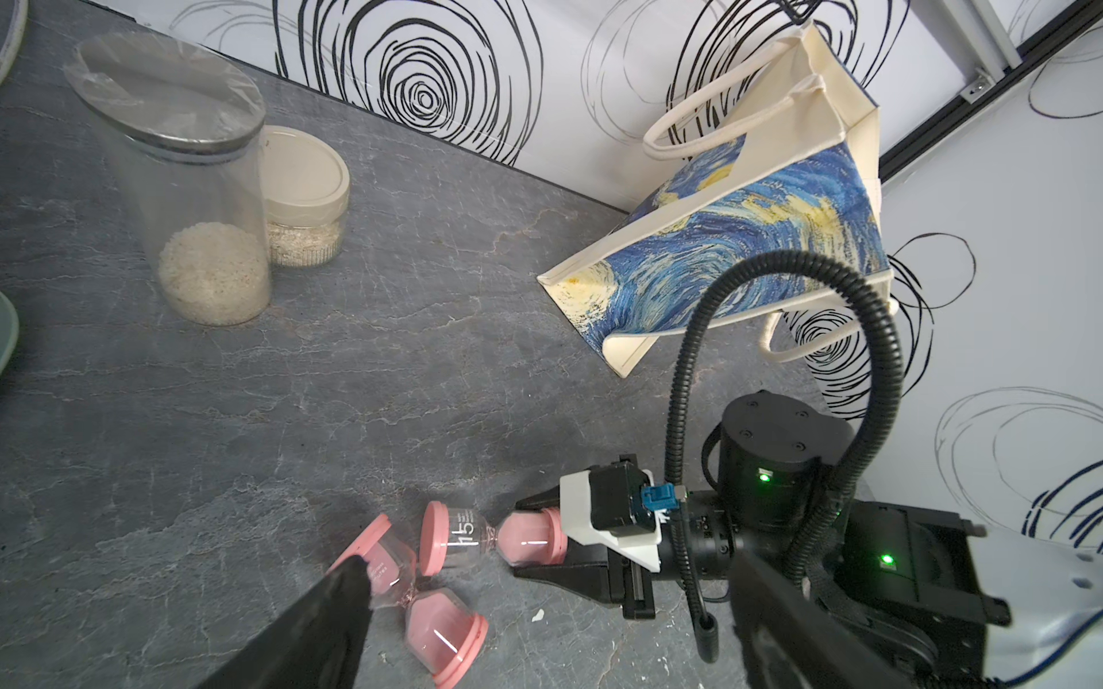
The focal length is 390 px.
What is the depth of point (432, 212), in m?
0.444
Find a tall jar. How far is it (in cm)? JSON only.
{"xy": [178, 108], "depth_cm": 18.0}
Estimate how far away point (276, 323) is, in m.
0.305
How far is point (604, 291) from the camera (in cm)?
46.8
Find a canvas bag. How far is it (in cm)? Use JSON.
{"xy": [779, 185], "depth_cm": 30.7}
